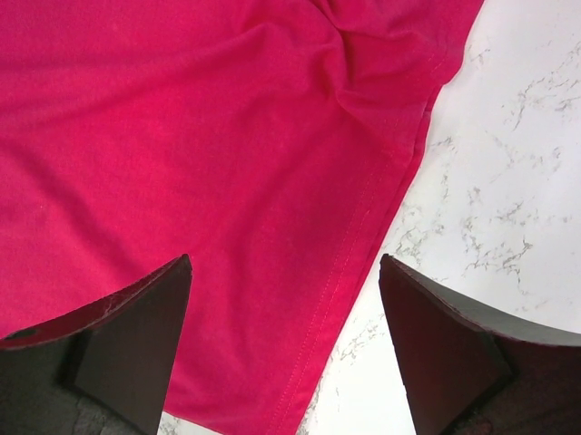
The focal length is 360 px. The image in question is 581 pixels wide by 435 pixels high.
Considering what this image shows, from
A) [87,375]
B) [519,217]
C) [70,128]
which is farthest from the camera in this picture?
[519,217]

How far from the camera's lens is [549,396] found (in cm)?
5.6

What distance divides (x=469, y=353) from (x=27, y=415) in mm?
86

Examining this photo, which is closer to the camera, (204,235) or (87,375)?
(87,375)

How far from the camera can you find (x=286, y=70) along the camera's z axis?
215 mm

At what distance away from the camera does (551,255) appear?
0.806 feet

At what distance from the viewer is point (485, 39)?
21.9 cm

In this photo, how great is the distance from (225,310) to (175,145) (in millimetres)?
115

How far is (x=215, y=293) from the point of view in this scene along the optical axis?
0.794 feet

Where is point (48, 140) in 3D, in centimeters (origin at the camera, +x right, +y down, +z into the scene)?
(-15.1, -4.9, 22.1)

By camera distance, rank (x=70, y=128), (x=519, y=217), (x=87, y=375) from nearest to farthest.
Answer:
(x=87, y=375) → (x=70, y=128) → (x=519, y=217)

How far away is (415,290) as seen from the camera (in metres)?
0.108

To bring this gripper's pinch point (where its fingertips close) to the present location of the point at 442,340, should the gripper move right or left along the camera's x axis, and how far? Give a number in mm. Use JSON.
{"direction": "right", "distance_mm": 41}

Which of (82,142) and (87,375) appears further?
(82,142)

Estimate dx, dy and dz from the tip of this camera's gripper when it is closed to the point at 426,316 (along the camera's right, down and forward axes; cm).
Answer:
(4.1, 0.7, -4.8)

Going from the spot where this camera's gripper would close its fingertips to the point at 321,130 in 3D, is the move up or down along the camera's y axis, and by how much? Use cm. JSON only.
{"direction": "up", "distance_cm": 7.6}

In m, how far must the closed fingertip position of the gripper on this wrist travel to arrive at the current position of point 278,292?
0.100

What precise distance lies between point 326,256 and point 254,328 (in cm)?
7.1

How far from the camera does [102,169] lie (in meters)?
0.226

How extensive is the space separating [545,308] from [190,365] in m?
0.258

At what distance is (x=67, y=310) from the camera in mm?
242

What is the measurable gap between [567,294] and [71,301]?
34.9cm

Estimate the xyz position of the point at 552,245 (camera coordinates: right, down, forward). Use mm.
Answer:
(183, 19, 244)

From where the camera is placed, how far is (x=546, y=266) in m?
0.247

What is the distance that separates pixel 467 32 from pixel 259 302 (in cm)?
21.9

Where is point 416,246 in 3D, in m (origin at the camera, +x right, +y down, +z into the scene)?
(0.087, 0.020, 0.243)

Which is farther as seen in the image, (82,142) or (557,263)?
(557,263)
